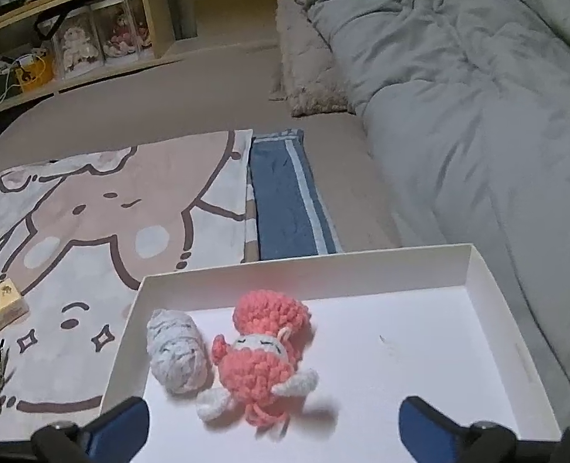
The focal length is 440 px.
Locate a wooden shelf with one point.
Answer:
(34, 40)

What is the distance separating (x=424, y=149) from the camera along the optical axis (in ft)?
1.646

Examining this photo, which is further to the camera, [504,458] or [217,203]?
[217,203]

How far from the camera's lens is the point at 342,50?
72.1cm

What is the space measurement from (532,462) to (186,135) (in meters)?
0.797

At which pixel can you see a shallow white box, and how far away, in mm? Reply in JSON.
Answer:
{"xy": [492, 298], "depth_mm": 342}

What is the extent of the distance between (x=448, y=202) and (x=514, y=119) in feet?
0.404

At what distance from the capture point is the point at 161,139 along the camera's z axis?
2.599 ft

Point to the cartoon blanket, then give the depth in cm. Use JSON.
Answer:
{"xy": [64, 216], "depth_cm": 59.8}

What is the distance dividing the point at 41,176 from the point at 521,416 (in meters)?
0.798

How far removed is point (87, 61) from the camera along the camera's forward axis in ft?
3.957

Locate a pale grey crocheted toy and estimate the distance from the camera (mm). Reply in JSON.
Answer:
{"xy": [175, 351], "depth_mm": 334}

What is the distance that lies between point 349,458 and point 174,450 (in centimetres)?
13.5

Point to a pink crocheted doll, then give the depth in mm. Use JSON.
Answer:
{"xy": [263, 357], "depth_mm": 306}

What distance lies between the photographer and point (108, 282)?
1.557 feet

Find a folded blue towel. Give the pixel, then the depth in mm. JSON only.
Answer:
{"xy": [287, 198], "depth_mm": 562}

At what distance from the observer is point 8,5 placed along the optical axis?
0.999 meters

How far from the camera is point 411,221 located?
487 mm

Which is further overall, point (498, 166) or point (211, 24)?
point (211, 24)

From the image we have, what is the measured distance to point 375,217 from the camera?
0.548 m

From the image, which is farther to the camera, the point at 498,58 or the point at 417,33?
the point at 417,33

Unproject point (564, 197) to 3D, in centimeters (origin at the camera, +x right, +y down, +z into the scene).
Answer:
(23.6, -3.7, 31.6)

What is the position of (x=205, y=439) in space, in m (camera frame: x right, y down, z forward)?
(-0.062, 0.159, 0.306)
